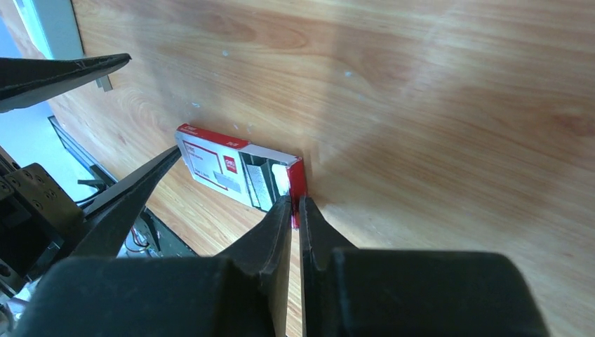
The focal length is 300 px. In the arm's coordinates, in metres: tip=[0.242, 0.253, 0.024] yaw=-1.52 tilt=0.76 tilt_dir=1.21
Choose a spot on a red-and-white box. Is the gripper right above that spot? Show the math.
Red-and-white box: at (248, 171)
Spot straight below the gripper: (299, 190)
Gap right in the image ~ -0.026 m
Gap up in the image ~ 0.006 m
Image right, in the arm's axes = (cos(yaw), sin(yaw)) = (cos(-1.52), sin(-1.52)) = (0.051, -0.999)
Image up, in the arm's axes = (-sin(yaw), cos(yaw)) = (0.999, 0.051)
Move = gap right * image right + gap up * image up = -0.026 * (0.051, -0.999) + 0.006 * (0.999, 0.051) = (0.005, 0.026) m
Goal = tip + move = (0.242, 0.253) + (0.005, 0.026) = (0.247, 0.279) m
Distance to move = sqrt(0.005**2 + 0.026**2) = 0.026 m
Lined up (within 0.02 m)? 0.026 >= 0.02, so no
